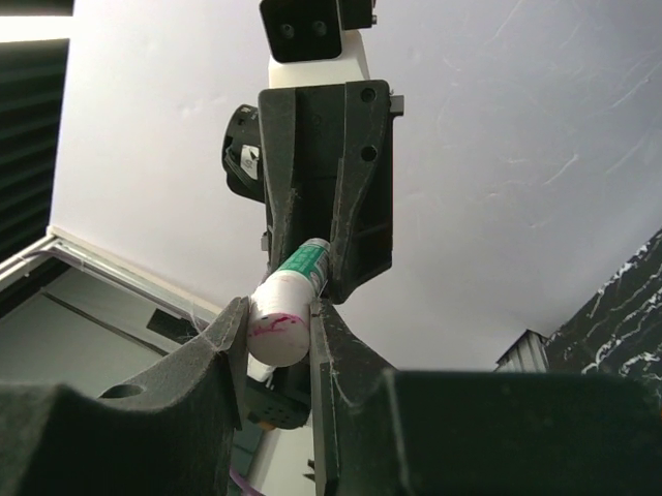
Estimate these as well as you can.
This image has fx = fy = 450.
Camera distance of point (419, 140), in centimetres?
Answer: 69.6 centimetres.
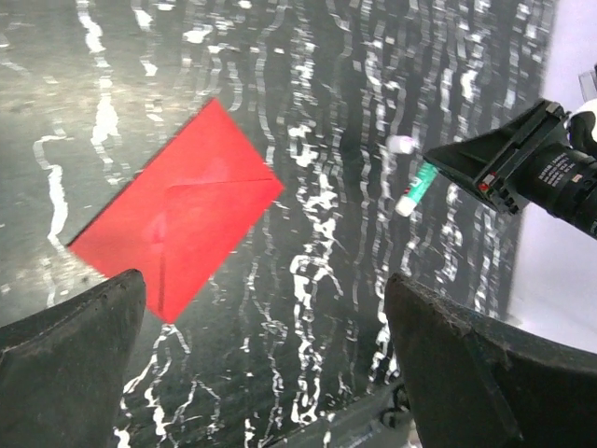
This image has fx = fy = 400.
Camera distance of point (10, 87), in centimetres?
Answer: 24.1 centimetres.
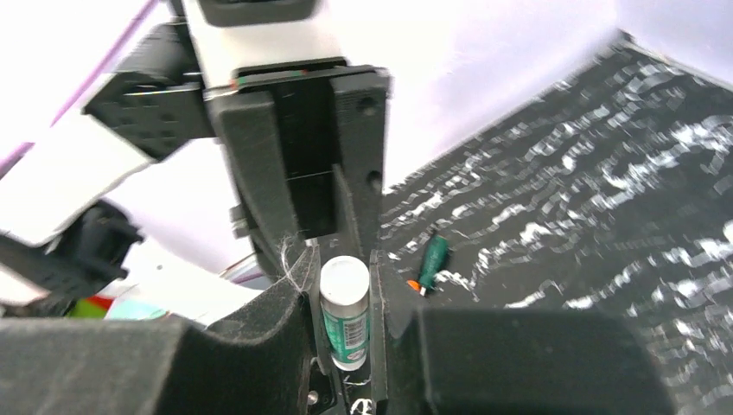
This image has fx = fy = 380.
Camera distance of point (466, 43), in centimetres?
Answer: 66.8 centimetres.
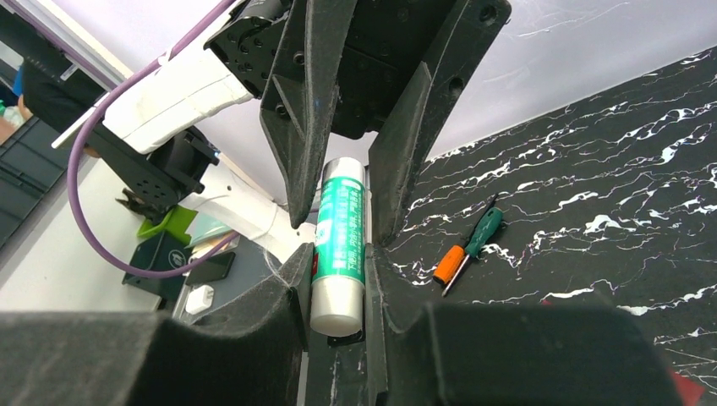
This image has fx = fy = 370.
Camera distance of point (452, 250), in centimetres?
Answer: 57.4 centimetres.
